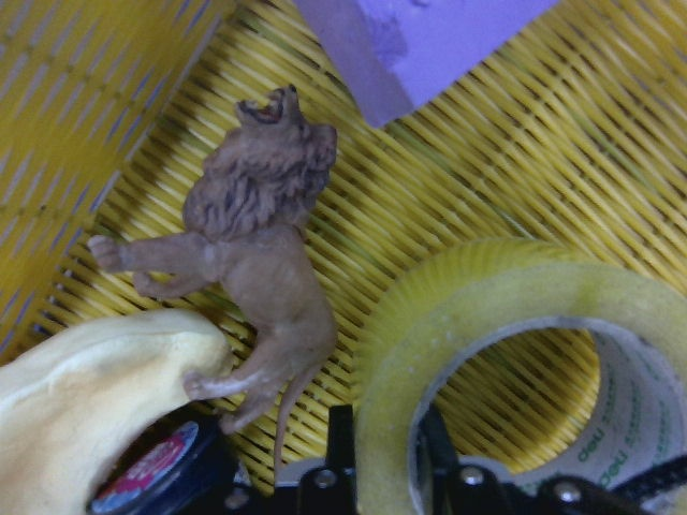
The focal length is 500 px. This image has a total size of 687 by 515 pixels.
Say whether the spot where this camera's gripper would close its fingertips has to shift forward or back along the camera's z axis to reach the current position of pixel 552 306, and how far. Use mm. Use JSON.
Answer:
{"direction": "back", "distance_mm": 31}

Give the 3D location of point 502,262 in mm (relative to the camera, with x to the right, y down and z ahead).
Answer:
(44, 1, 137)

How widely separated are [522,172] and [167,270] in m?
0.127

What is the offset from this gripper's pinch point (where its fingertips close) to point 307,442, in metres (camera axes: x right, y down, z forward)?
(-0.027, 0.013, 0.032)

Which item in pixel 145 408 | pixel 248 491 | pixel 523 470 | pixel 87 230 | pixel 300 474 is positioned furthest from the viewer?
pixel 523 470

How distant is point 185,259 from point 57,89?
0.183 feet

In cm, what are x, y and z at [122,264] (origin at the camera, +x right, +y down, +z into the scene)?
(-6.2, 0.1, 13.9)

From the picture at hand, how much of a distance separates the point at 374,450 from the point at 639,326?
77 mm

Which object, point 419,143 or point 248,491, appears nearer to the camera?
point 248,491

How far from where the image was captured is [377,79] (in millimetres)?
132

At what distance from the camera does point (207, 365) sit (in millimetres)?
160

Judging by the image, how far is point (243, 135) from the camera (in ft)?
0.472

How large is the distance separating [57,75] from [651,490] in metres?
0.203

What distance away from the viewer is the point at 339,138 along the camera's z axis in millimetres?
174

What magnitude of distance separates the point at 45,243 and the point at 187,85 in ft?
0.226

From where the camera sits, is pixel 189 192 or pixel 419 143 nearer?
pixel 189 192

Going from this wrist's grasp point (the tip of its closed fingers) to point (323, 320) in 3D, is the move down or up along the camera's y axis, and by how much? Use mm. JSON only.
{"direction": "up", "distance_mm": 38}

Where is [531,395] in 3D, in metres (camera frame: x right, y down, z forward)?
(0.074, 0.054, 0.198)

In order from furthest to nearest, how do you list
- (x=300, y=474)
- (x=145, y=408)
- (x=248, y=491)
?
1. (x=145, y=408)
2. (x=300, y=474)
3. (x=248, y=491)

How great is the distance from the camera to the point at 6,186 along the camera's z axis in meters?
0.136

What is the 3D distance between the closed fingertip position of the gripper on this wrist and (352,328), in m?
0.041

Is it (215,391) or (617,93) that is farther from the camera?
(617,93)

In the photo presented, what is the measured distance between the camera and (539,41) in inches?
6.89

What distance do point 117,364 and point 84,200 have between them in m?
0.057

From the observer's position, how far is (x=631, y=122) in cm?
18.4

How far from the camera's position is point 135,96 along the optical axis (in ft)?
0.508

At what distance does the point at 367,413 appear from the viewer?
133 mm
